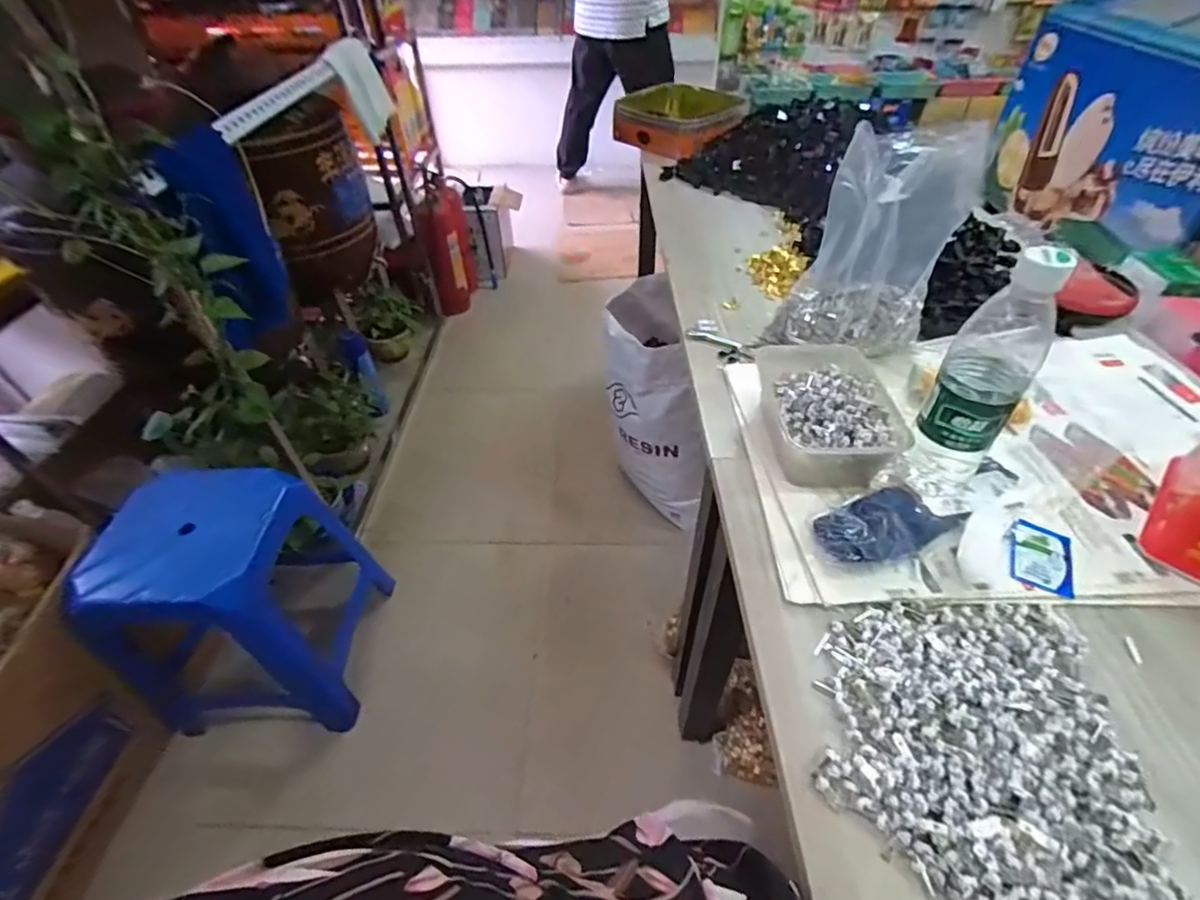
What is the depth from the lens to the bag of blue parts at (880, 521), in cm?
48.1
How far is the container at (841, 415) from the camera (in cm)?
56.1
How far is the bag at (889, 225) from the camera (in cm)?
60.0
